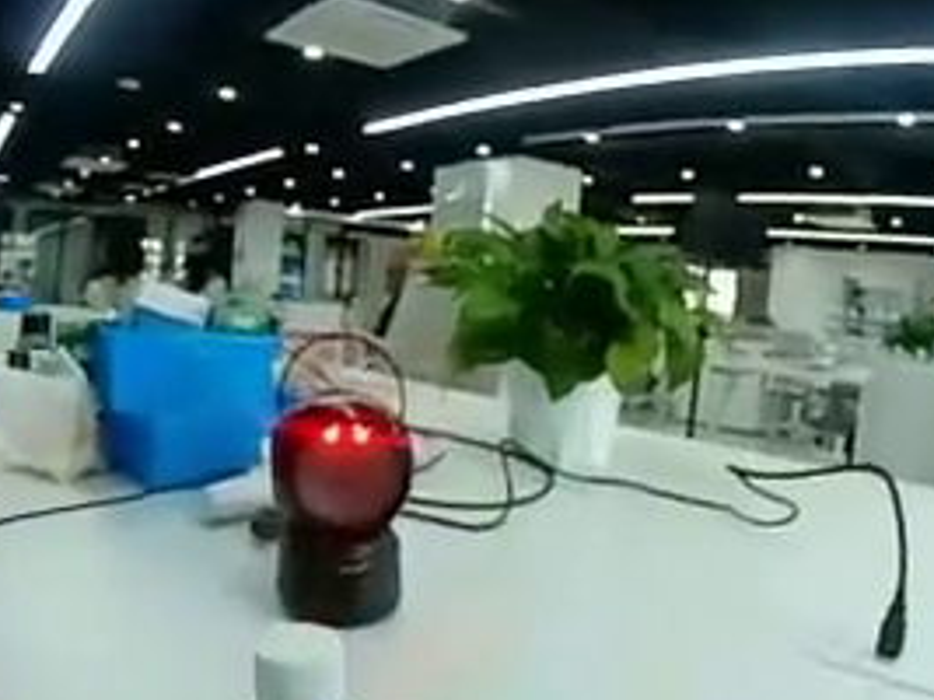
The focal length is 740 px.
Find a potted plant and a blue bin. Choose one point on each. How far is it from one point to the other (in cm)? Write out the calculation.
Potted plant: at (585, 316), depth: about 83.6 cm
Blue bin: at (190, 397), depth: about 61.9 cm
Gap in the image plane: about 37.8 cm
Depth gap = 83.6 - 61.9 = 21.7 cm
Straight-line distance = sqrt(gap in the image plane^2 + depth gap^2) = sqrt(37.8^2 + 21.7^2) = 43.6 cm
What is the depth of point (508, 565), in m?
0.556
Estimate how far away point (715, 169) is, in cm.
519.0
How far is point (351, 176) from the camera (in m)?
5.229
